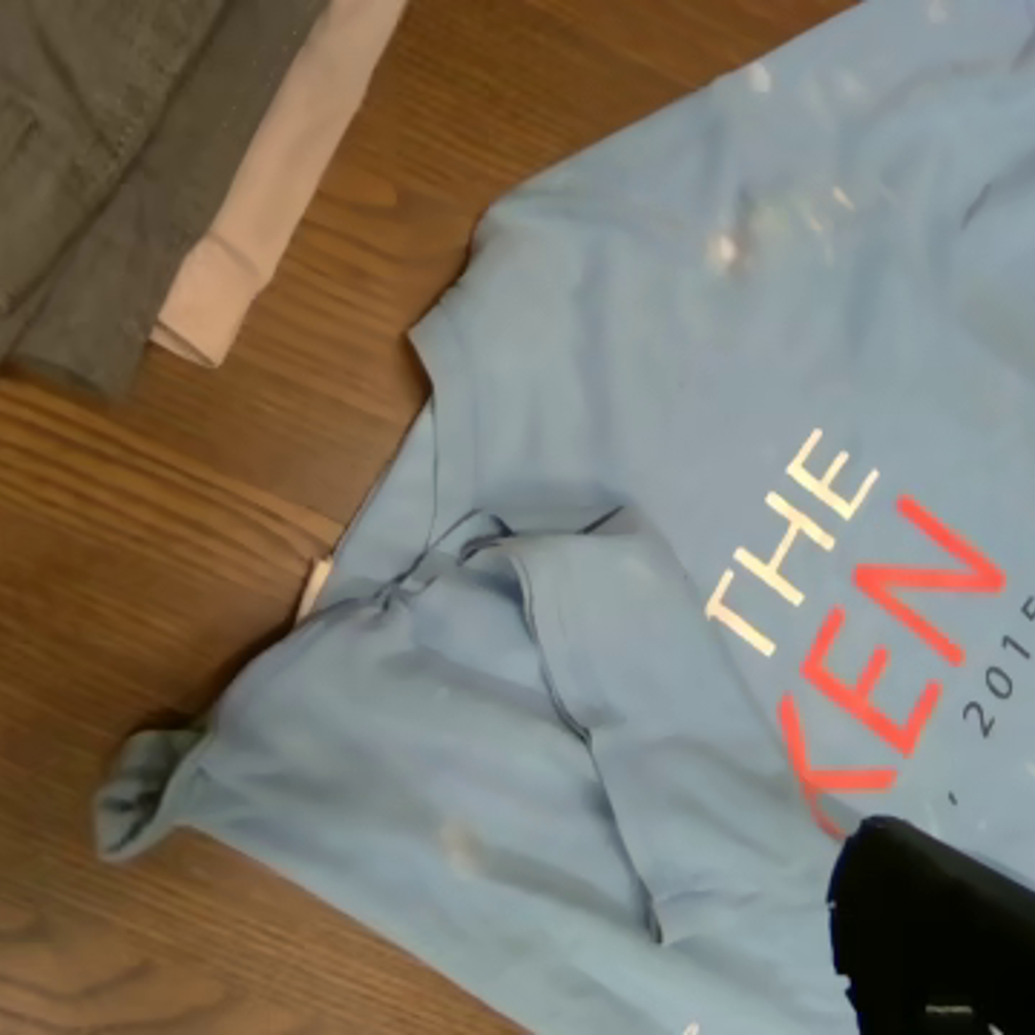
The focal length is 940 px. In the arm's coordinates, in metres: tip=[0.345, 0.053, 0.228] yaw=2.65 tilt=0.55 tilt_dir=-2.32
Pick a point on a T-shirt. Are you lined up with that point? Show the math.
T-shirt: at (809, 562)
Spot straight below the gripper: (292, 665)
Error right in the image: about 0.196 m
Error up in the image: about 0.038 m
Image right, in the arm's axes = (cos(yaw), sin(yaw)) = (cos(2.65), sin(2.65)) = (-0.882, 0.472)
Image up, in the arm's axes = (-sin(yaw), cos(yaw)) = (-0.472, -0.882)
Move = error right * image right + error up * image up = 0.196 * (-0.882, 0.472) + 0.038 * (-0.472, -0.882) = (-0.191, 0.059) m
Target = tip + move = (0.345, 0.053) + (-0.191, 0.059) = (0.154, 0.112) m
Length of the move = sqrt((-0.191)^2 + 0.059^2) = 0.200 m
Lined up (within 0.02 m)? 0.200 >= 0.02, so no
